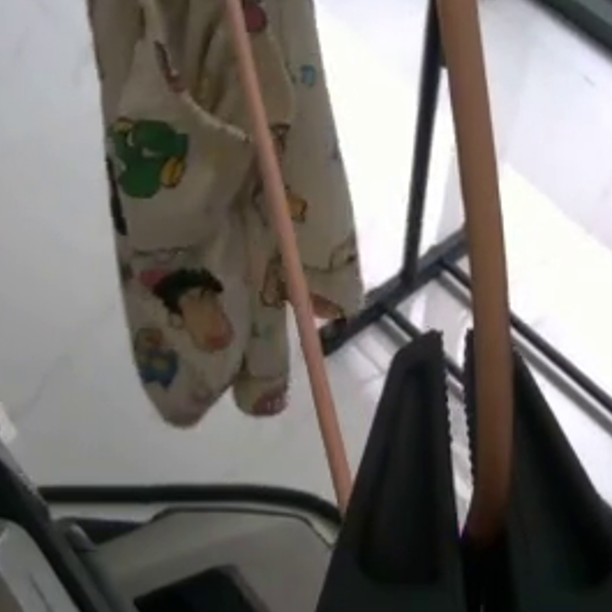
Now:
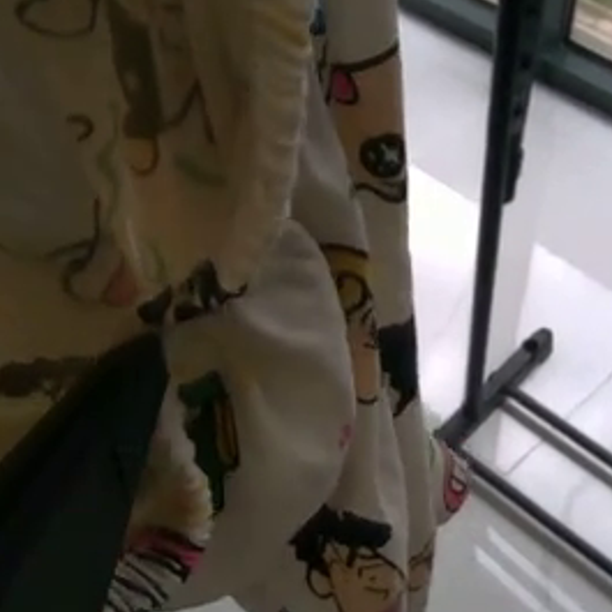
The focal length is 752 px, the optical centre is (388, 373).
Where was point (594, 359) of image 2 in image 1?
[526, 248]
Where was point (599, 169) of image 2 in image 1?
[565, 79]
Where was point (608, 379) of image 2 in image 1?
[538, 266]
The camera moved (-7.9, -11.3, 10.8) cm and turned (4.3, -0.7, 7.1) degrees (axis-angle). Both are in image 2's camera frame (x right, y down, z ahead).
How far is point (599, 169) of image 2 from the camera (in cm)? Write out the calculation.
Same point in image 1: (565, 79)
Lens distortion: small
Without the rotation = (565, 79) rotated by (-4.3, 0.7, -7.1) degrees = (536, 122)
Parallax in x = 536 - 599 = -63 px
Pixels from centre = 536 - 388 = 148 px
Depth = (focal length * move right - pixels from centre * move ahead) / parallax = (752 * (-7.9) - 148 * 10.8) / (-63) = (-5940.8 - 1598.4) / (-63) = -7539.2 / (-63) = 119.7 cm
